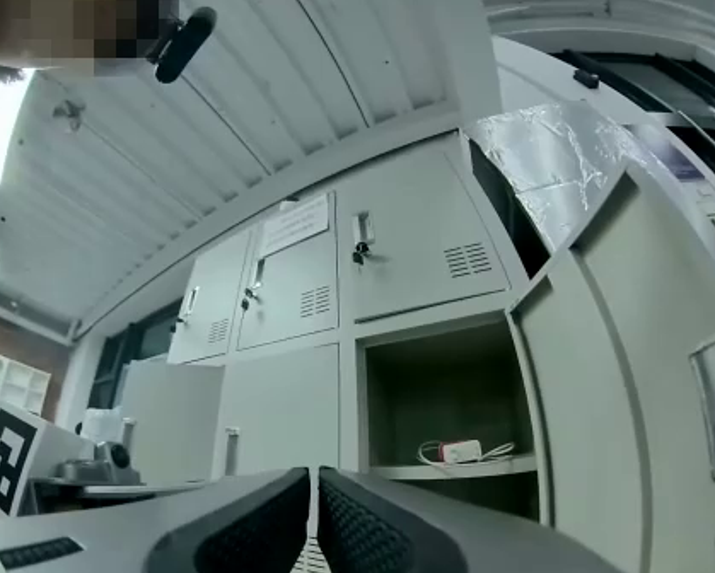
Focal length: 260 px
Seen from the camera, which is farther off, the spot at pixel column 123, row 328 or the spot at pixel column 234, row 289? spot at pixel column 123, row 328
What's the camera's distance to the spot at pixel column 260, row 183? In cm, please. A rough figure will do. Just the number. 180
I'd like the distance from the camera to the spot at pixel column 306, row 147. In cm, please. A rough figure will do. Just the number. 165
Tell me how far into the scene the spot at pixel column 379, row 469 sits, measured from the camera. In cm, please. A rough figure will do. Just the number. 35
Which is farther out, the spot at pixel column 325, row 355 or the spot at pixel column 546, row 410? spot at pixel column 325, row 355
